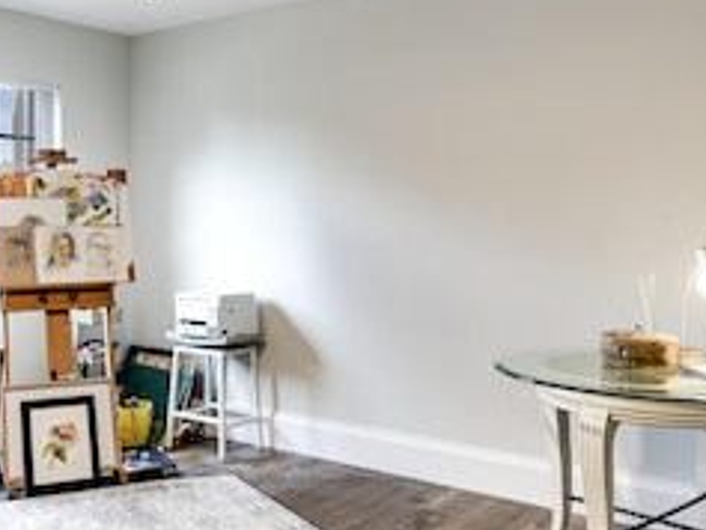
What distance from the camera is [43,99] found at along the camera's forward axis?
5004 millimetres

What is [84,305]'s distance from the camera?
4.16 metres

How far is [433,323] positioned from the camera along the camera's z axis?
431cm

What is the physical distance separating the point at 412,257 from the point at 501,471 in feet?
3.43

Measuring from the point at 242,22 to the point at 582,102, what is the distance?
199 centimetres

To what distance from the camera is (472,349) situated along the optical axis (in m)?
4.21

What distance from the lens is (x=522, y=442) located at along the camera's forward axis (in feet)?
13.4

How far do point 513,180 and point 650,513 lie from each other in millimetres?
1468

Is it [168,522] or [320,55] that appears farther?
[320,55]

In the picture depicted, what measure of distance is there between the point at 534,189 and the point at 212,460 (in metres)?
2.08

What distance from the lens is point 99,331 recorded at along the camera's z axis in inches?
194

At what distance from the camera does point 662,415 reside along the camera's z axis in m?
2.83

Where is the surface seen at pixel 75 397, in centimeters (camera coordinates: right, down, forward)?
(-130, 62, 410)

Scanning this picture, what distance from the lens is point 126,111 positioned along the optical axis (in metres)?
5.42

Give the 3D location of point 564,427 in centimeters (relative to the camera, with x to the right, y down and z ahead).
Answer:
(76, 59, 348)

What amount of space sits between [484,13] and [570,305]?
4.47 feet

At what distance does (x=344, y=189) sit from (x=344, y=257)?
1.14 ft

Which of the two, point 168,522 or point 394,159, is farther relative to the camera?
point 394,159

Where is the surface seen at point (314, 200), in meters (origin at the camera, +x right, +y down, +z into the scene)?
(-0.22, -0.34, 4.69)

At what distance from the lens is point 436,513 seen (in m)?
3.90
